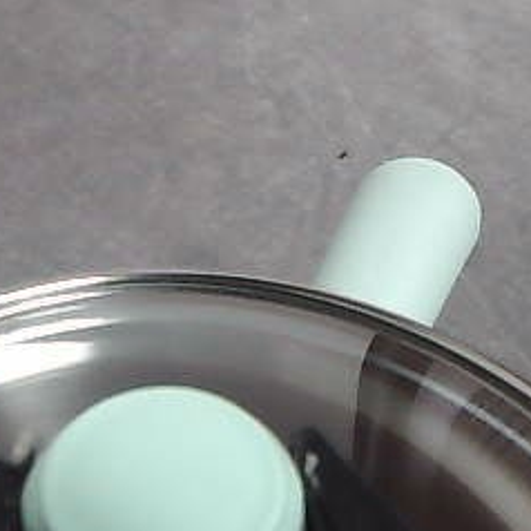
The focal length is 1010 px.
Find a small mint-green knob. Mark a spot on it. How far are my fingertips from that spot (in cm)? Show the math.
Where the fingertips would meet: pixel (172, 471), depth ≈ 12.3 cm
Small mint-green knob: pixel (163, 512), depth ≈ 9.2 cm
Ahead = object depth - fingertip depth = 9.2 - 12.3 = -3.1 cm
Right of the fingertips ≈ -0.1 cm
Down from the fingertips ≈ -0.4 cm
Distance = sqrt(ahead^2 + right^2 + down^2) = sqrt((-3.1)^2 + (-0.1)^2 + (-0.4)^2) = 3.1 cm
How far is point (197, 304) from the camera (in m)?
0.169
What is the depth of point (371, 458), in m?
0.153
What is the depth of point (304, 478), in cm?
10.6
